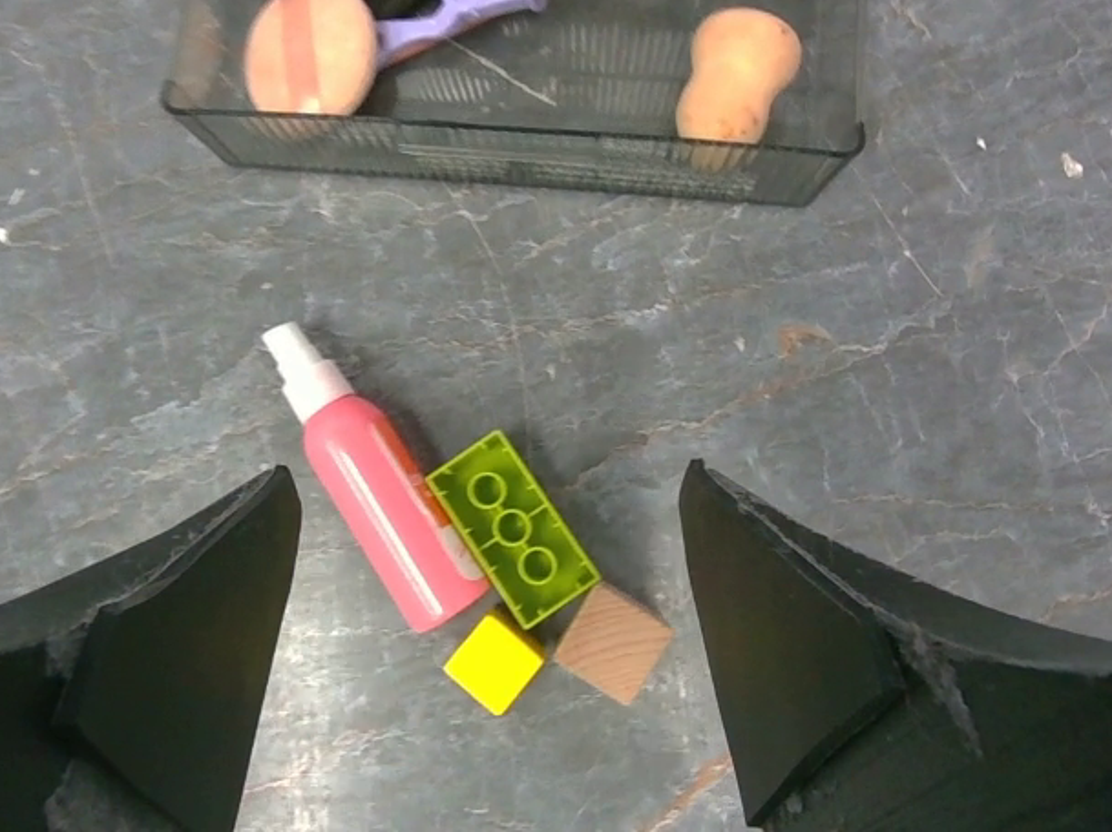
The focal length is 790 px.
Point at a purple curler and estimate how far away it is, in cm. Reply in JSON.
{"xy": [475, 0], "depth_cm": 29.9}
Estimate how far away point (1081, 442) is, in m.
0.286
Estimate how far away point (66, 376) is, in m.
0.324
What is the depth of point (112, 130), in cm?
33.7
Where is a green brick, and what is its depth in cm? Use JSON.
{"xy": [514, 530], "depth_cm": 28.3}
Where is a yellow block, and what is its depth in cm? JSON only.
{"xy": [497, 659], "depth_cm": 26.9}
